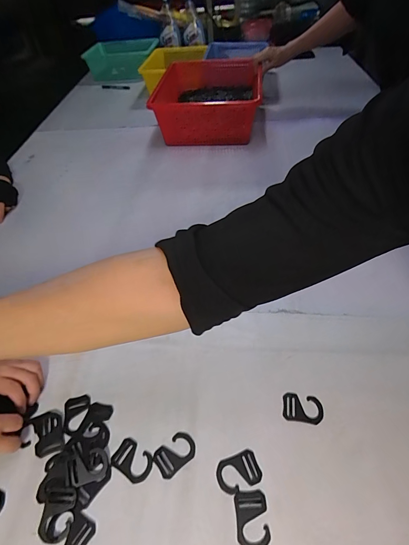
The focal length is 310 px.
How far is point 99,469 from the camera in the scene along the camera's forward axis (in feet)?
1.233

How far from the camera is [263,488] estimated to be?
0.354m

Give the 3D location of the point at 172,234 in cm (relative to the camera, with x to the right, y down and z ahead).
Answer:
(-7.6, -9.0, 74.6)

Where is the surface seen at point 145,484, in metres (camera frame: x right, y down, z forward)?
(-0.069, 0.248, 0.365)

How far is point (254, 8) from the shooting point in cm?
167.2

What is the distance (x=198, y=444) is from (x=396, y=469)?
23.0 cm

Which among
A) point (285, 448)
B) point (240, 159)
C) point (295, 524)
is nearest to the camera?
point (295, 524)

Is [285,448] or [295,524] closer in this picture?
[295,524]

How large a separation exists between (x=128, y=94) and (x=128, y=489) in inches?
52.80

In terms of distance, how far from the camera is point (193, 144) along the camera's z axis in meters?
0.888

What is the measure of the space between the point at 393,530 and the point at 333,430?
102 mm

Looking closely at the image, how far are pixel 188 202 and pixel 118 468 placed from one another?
0.575m

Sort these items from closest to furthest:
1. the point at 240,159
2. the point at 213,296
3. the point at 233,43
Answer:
the point at 213,296, the point at 240,159, the point at 233,43

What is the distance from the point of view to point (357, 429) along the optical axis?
1.270 feet

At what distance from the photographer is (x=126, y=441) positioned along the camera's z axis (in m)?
0.396

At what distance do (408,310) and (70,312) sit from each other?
0.484 m

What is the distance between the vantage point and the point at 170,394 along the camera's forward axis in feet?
1.415

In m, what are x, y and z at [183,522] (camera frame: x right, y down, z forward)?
(-0.023, 0.273, 0.341)

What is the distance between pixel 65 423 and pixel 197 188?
1.914 feet

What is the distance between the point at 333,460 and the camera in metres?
0.367

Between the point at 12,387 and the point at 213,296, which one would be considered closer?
the point at 213,296

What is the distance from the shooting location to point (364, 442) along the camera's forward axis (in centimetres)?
37.8

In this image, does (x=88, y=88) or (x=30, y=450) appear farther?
(x=88, y=88)
